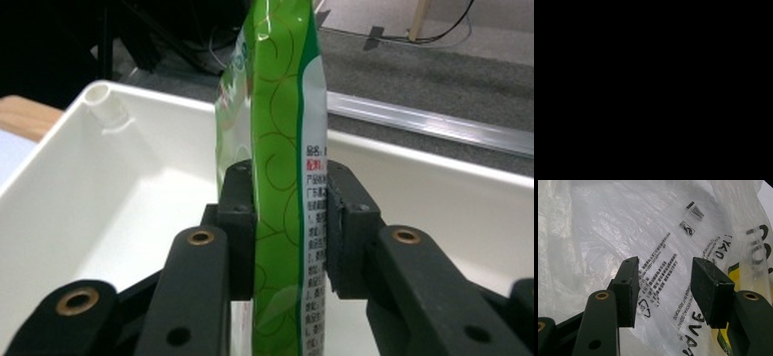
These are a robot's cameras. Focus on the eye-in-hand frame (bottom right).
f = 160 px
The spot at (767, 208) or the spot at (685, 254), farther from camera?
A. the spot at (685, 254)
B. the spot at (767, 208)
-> B
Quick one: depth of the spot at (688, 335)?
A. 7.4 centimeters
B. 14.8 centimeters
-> B
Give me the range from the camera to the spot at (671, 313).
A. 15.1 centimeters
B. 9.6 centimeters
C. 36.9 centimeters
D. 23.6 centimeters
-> A
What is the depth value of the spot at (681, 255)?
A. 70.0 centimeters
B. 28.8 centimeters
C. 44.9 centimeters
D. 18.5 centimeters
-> D
